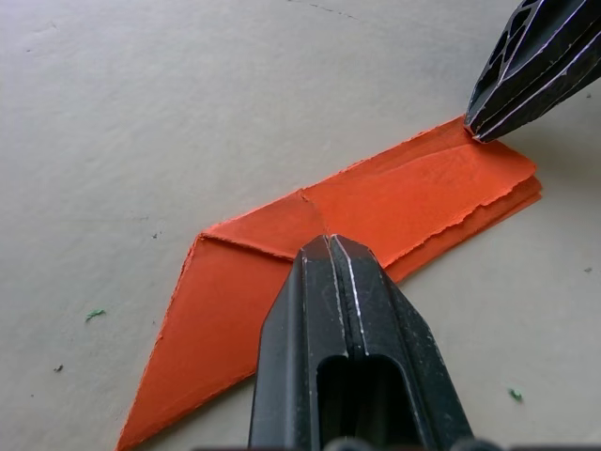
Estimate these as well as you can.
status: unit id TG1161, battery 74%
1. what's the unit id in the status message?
the unit id is TG1161.
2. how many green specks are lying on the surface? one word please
two
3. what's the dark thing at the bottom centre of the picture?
a robot gripper finger
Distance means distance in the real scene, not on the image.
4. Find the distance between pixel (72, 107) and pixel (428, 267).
roughly 0.132 m
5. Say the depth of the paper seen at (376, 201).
Roughly 0.121 m from the viewpoint.
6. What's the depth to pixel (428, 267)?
Roughly 0.114 m.
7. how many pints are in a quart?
two pints
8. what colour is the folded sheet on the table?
the folded sheet is orange.
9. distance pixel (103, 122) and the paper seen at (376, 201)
The distance is about 0.097 m.
